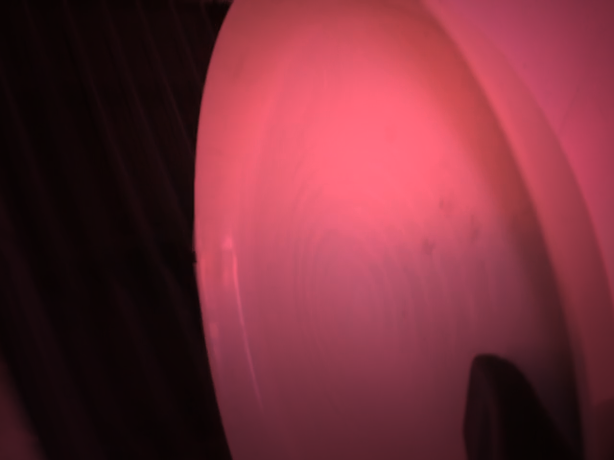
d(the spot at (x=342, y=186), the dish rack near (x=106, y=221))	0.28 m
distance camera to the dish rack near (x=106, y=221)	0.41 m
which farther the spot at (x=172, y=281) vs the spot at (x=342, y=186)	The spot at (x=172, y=281)
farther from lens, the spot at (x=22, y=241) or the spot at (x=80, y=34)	The spot at (x=80, y=34)
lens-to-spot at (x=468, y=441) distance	0.11 m
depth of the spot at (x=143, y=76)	0.46 m
